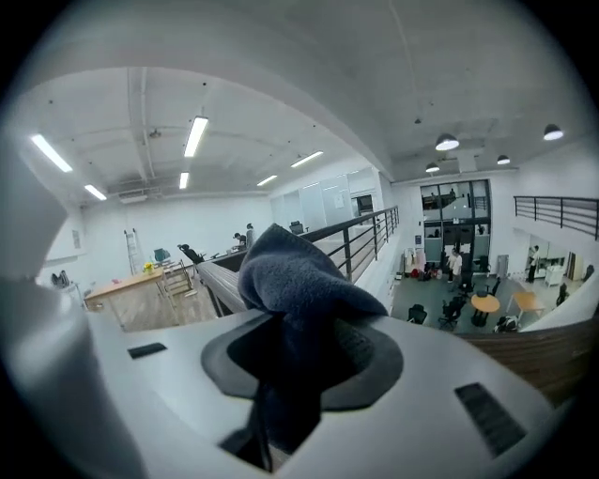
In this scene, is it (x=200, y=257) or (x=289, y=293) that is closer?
(x=289, y=293)

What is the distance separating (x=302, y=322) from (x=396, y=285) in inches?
313.84

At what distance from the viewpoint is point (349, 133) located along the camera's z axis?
67.63 inches

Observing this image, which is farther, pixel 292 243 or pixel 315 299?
pixel 292 243

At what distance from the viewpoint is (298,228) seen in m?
5.654

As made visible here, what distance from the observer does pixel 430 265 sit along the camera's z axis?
586.1cm

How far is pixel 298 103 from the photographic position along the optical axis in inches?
41.61

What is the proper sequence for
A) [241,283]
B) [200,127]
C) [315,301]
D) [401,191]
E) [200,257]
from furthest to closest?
[401,191] > [200,257] > [200,127] > [241,283] > [315,301]

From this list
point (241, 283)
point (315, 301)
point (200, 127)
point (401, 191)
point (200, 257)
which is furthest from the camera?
point (401, 191)

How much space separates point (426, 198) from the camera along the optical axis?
556.2 cm

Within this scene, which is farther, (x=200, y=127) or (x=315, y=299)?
(x=200, y=127)

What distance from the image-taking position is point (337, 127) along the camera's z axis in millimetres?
1539

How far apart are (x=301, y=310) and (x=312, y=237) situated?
92.1 centimetres

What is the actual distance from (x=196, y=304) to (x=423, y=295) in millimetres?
7772

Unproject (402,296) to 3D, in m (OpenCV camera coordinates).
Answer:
(4.476, 2.508, 5.177)

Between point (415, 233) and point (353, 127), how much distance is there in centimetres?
695.2

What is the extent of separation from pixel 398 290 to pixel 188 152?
881.6 cm

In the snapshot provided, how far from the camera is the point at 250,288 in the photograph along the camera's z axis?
0.350 ft

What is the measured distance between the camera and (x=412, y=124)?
2.438 m

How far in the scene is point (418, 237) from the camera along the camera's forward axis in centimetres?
603.9

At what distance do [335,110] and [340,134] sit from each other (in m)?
0.494

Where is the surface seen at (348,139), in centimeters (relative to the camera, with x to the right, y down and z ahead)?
(78.1, -157.9, 188.9)

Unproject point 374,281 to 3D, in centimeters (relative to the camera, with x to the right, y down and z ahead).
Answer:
(108.6, 61.4, 189.0)
